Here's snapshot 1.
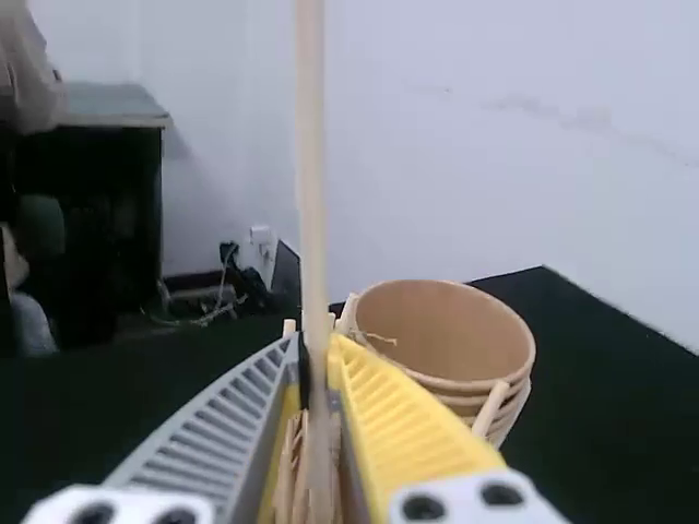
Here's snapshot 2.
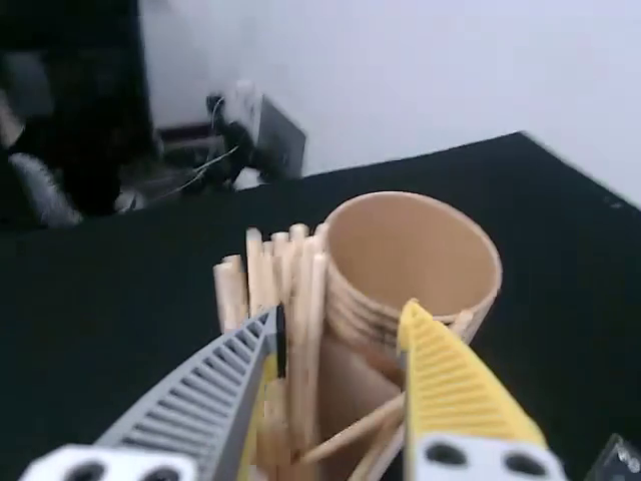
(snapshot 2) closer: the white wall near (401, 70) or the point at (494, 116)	the point at (494, 116)
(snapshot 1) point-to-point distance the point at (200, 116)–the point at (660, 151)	117 cm
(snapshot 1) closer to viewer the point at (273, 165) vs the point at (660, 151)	the point at (660, 151)
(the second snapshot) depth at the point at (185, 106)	150 cm
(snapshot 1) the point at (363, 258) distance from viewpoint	103 cm
